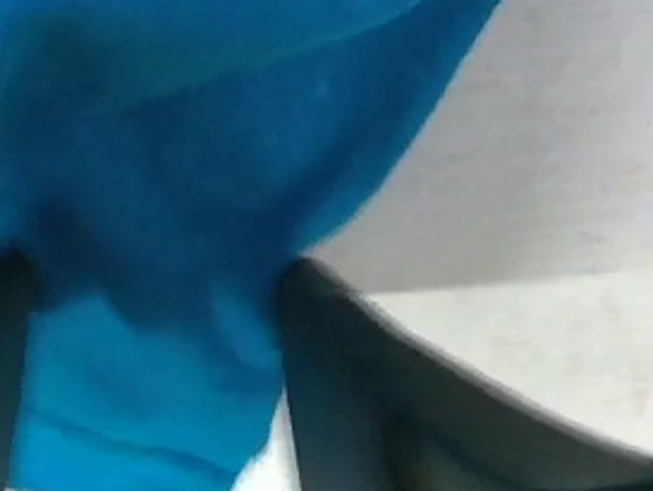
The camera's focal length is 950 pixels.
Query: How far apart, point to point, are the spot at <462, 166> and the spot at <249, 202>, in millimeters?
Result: 32
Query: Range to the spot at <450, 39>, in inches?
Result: 4.8
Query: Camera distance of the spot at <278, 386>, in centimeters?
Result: 15.2
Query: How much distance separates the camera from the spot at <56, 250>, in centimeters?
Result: 12.9
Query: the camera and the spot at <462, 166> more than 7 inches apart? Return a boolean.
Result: false
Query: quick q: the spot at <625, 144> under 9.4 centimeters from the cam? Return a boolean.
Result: false
